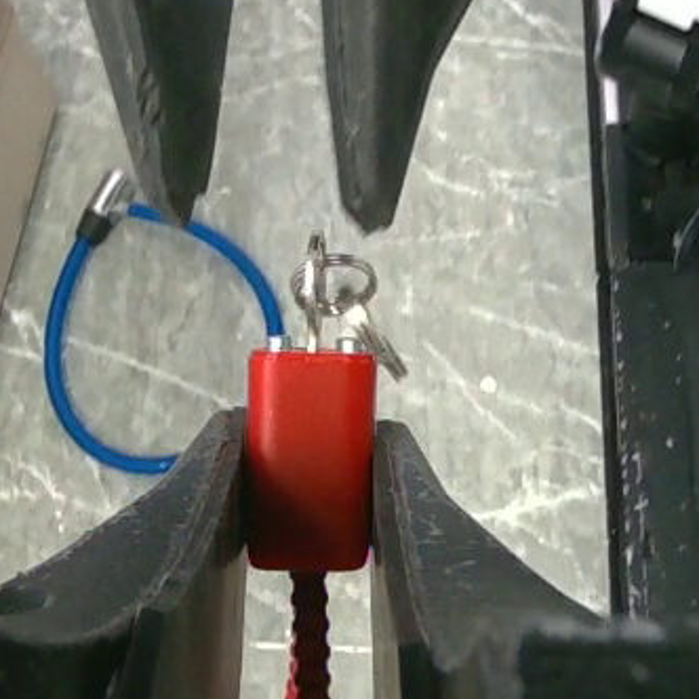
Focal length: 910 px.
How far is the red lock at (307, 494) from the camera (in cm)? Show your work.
Real size ≈ 2.9 cm
Edge pixels: (305, 571), (312, 352)
Size in the image = √((312 - 305)² + (571 - 352)²) = 219 px
Depth = focal length · real size / size in the image = 910 · 2.9 / 219 = 12.1 cm
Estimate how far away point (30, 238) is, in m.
0.73
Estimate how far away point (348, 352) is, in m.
0.12
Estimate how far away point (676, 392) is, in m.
0.58
